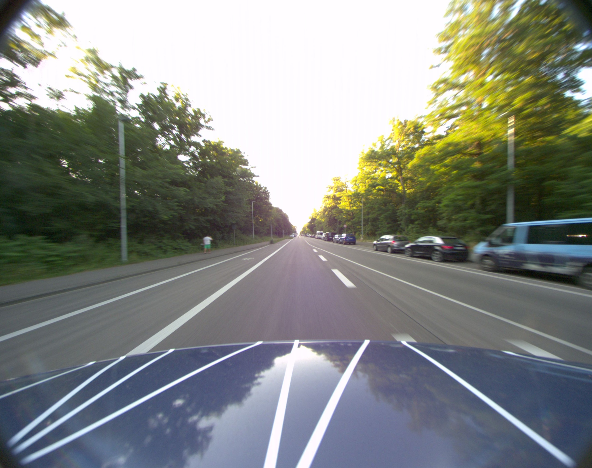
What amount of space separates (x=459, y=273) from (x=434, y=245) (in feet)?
11.0

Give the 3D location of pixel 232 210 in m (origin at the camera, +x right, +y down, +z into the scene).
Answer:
(-8.75, -3.47, 28.08)

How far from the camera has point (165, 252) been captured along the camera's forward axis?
16.4m

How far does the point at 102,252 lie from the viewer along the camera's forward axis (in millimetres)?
12249

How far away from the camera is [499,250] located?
7.95m

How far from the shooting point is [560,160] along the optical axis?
11744 millimetres

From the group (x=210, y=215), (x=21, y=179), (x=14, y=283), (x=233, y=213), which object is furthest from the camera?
(x=233, y=213)

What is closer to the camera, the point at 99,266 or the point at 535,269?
the point at 535,269

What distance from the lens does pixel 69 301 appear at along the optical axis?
6.11 metres

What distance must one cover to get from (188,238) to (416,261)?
864 inches

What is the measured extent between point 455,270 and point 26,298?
616 inches

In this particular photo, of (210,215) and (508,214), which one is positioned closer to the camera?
(508,214)

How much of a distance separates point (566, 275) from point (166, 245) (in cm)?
2095

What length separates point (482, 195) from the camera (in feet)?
51.0

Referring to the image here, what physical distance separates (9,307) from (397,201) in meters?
35.6

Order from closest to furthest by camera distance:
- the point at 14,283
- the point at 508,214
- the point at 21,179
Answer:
1. the point at 14,283
2. the point at 21,179
3. the point at 508,214

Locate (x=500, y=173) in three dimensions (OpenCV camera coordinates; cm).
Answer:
(1287, -399, 1316)

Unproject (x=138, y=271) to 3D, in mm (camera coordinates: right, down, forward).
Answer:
(-7902, 1761, 10353)

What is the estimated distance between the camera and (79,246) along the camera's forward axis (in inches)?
410

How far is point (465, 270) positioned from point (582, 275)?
11.7 feet

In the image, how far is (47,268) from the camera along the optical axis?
8985 mm

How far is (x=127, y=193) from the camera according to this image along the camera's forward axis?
43.2 ft

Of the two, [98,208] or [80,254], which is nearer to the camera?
[80,254]
